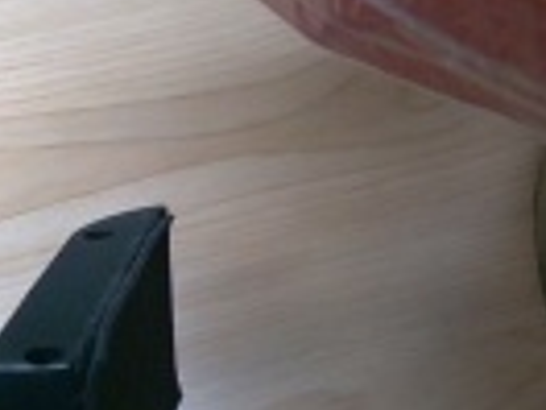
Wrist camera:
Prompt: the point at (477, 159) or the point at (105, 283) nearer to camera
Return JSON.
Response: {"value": "point at (105, 283)"}

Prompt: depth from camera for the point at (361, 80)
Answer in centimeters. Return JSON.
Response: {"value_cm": 17.8}

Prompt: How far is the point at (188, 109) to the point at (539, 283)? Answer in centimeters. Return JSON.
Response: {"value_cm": 7.2}

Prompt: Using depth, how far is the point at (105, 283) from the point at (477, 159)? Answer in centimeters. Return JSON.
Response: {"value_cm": 10.0}

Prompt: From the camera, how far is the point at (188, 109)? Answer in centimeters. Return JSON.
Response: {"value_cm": 17.2}

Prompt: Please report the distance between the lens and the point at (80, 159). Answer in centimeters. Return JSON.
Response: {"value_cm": 16.3}

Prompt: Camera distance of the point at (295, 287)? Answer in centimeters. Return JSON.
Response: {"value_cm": 15.0}

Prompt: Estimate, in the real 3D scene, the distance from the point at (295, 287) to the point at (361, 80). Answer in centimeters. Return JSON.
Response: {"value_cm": 5.0}

